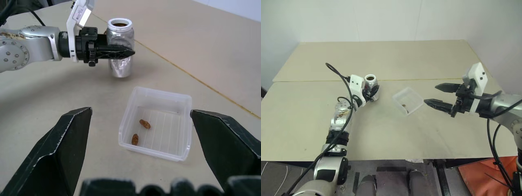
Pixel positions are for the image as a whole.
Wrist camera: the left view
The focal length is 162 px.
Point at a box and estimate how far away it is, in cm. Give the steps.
Location: (157, 124)
Opposite edges: (151, 155), (162, 91)
Apparent span = √((162 − 151)² + (155 − 91)²) = 65 px
Physical span ≈ 10.9 cm
Distance from the camera = focal length × physical span ÷ apparent span = 162 × 10.9 ÷ 65 = 27.2 cm
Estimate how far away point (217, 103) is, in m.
0.308
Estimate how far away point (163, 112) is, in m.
0.300
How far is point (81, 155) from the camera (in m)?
0.084
